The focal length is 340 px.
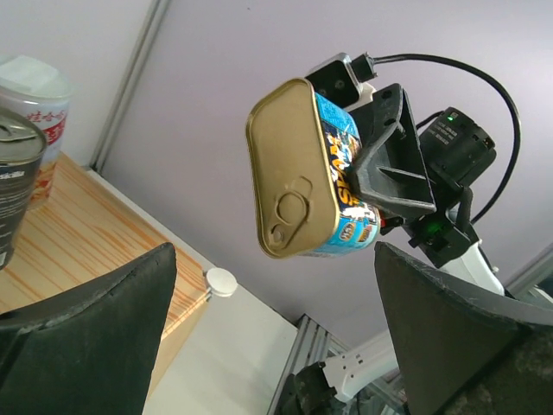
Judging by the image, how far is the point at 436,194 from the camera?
34.0 centimetres

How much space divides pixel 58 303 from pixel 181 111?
2.751 feet

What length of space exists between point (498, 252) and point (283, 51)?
0.651m

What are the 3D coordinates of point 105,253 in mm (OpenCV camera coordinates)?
(-165, 43, 318)

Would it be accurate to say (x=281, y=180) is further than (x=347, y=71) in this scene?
No

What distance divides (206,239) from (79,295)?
875 millimetres

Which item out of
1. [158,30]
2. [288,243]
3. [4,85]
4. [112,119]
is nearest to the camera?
[288,243]

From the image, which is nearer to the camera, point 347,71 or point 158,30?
point 347,71

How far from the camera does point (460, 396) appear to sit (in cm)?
8.0

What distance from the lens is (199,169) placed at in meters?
0.888

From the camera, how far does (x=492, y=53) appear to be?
2.077ft

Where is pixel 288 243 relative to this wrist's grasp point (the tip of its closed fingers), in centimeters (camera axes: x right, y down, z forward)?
(0.7, 0.0, 2.7)

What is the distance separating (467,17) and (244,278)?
788 mm

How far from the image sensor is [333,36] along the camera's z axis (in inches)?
27.69

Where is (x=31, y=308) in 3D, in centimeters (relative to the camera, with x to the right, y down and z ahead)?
(-6.0, 2.4, 8.0)

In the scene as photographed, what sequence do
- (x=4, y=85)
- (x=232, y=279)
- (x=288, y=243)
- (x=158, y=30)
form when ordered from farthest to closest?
(x=158, y=30), (x=232, y=279), (x=4, y=85), (x=288, y=243)

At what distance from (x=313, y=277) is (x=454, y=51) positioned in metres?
0.599

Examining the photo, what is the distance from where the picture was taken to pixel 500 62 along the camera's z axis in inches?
24.97

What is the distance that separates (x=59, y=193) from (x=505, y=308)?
1.308 ft

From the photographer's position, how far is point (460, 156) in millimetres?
301

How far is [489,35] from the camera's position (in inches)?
24.66

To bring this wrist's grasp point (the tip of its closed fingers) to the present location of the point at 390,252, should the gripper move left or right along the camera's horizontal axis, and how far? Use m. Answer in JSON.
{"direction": "right", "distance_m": 0.045}

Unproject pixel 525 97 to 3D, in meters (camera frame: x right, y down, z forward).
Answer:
(0.474, -0.213, 0.639)

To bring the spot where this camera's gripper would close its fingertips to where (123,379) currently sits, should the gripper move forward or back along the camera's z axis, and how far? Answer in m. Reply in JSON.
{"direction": "back", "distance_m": 0.050}

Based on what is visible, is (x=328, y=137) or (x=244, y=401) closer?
(x=328, y=137)

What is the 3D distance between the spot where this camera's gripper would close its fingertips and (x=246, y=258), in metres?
0.794

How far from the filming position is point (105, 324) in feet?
0.292
